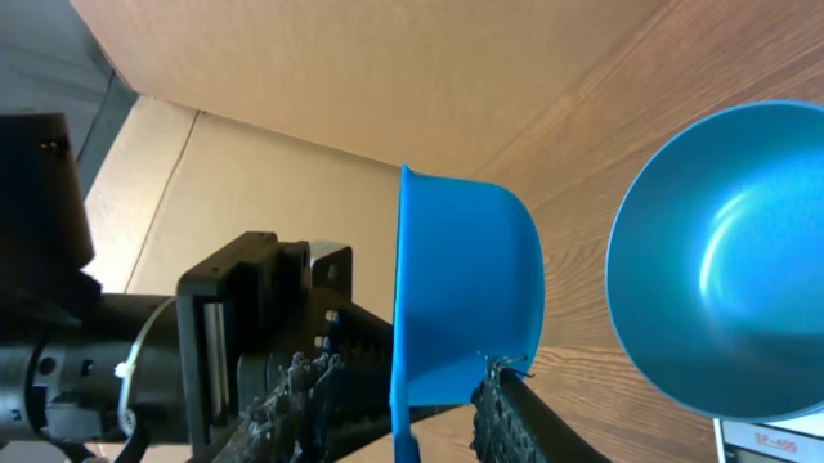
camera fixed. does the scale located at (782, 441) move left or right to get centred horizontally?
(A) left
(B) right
A
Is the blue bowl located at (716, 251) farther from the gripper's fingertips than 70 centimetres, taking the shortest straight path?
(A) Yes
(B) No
B
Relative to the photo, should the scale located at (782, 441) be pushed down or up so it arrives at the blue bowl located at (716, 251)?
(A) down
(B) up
B
